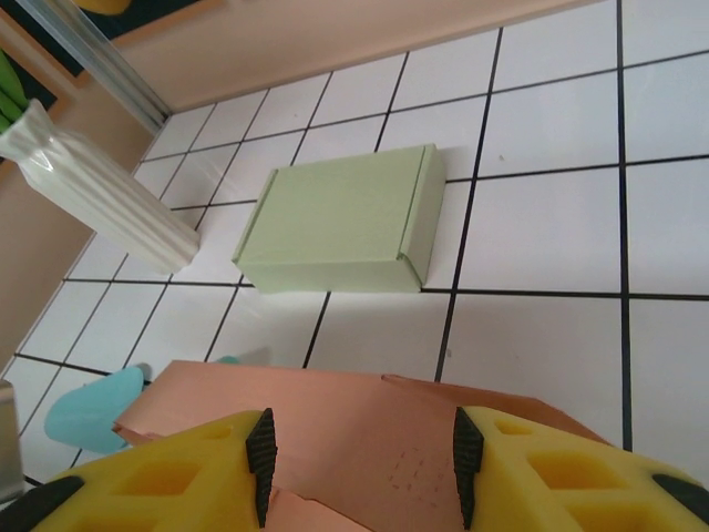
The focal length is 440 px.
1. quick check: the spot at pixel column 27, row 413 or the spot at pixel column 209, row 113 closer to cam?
the spot at pixel column 27, row 413
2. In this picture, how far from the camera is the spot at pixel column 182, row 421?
18.3 centimetres
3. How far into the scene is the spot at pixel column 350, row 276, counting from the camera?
31.4 centimetres
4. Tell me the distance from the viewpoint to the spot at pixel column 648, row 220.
26.4 centimetres
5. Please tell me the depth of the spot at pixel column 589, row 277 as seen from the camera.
26.1 centimetres
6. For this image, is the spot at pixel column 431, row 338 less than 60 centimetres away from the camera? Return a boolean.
true
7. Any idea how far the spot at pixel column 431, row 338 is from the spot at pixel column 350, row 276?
7.2 centimetres
